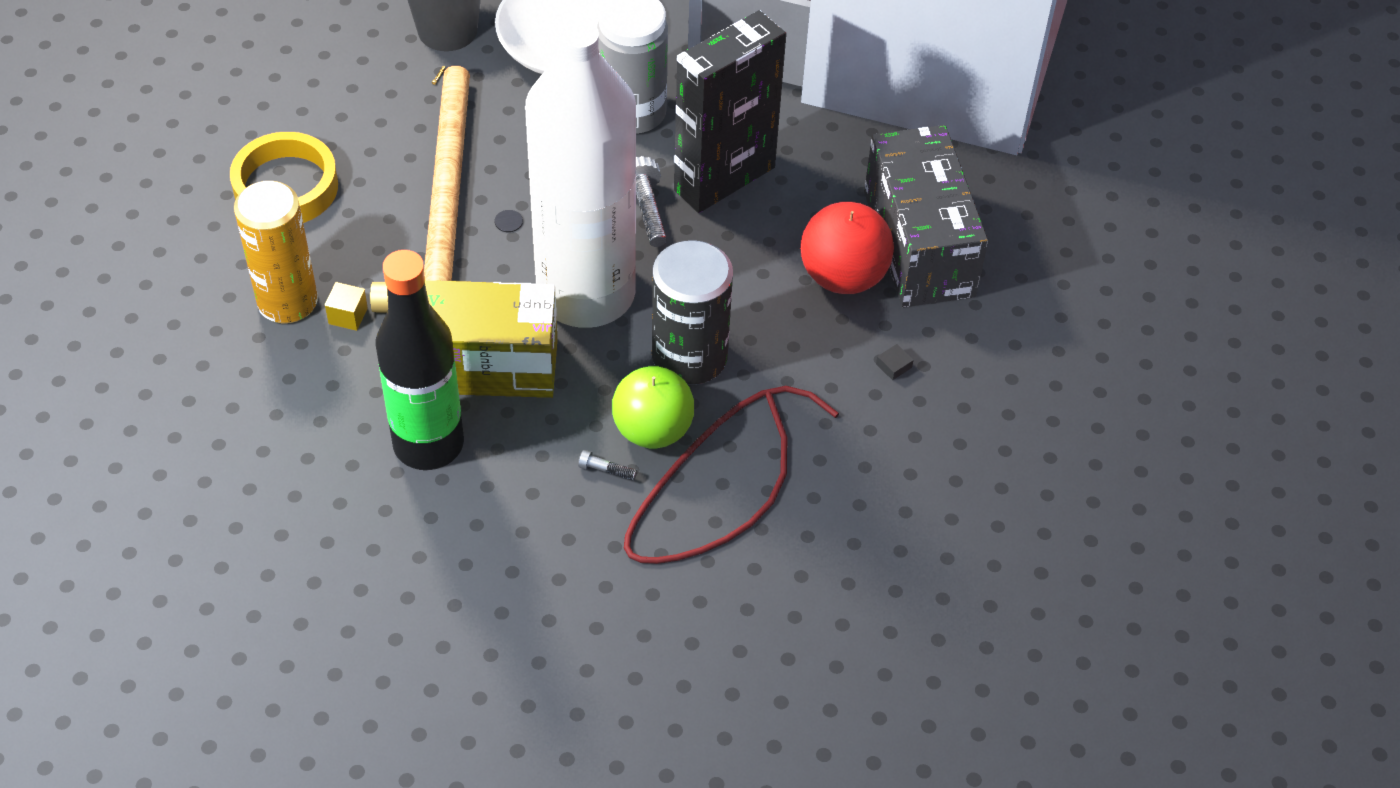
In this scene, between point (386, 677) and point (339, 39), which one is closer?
point (386, 677)

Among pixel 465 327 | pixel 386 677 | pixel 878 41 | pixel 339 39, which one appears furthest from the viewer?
pixel 339 39

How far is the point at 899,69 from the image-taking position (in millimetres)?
1866

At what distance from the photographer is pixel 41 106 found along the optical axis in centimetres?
190.9

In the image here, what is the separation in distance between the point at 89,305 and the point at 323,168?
24.7 cm

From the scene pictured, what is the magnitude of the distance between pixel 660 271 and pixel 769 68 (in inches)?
9.31

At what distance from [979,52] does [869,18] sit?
10.4 centimetres

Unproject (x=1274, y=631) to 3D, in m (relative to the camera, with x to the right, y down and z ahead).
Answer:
(0.459, 0.190, 1.611)

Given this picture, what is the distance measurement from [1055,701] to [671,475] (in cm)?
36.3

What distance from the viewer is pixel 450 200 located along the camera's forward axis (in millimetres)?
1822

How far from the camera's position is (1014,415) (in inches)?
68.05

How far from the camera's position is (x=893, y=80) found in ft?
6.17

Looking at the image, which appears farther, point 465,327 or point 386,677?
point 465,327

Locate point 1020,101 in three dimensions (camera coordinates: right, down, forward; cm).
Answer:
(29.4, -26.8, 185.1)

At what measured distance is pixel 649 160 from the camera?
1841 mm

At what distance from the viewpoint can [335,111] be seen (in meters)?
1.92

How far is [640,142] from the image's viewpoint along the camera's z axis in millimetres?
1903
